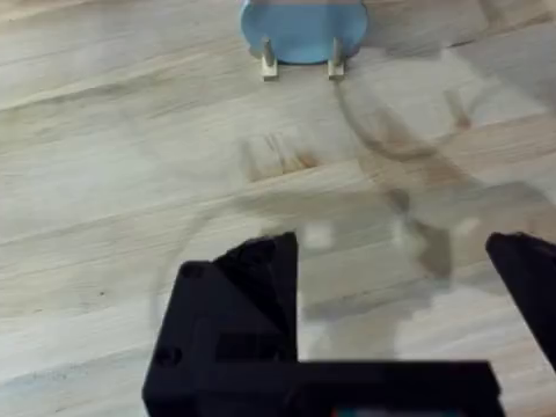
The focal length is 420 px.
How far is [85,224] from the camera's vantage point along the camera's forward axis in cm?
45.1

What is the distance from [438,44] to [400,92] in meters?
0.065

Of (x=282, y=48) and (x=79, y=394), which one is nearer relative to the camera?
(x=282, y=48)

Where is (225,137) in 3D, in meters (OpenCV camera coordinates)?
(-0.055, -0.075, 0.447)

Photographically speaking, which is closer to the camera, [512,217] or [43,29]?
[512,217]

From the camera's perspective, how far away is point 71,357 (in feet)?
1.463

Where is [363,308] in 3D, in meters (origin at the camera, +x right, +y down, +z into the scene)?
(0.088, 0.104, 0.432)

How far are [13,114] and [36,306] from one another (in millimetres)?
204

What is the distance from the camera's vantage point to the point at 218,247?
442mm

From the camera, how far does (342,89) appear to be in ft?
1.454

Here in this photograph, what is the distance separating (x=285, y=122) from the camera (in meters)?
0.445

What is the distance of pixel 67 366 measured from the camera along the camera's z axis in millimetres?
446

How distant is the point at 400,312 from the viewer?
1.409ft

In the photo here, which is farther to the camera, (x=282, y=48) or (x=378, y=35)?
(x=378, y=35)

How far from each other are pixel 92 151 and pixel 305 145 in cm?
22.4

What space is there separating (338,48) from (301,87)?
59 millimetres

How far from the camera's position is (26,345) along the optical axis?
0.449 meters

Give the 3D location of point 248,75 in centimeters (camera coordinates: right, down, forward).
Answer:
(-3.1, -14.0, 44.9)

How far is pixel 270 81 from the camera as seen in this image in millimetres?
448

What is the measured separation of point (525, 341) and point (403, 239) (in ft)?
0.533

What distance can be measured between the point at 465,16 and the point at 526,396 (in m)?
0.401
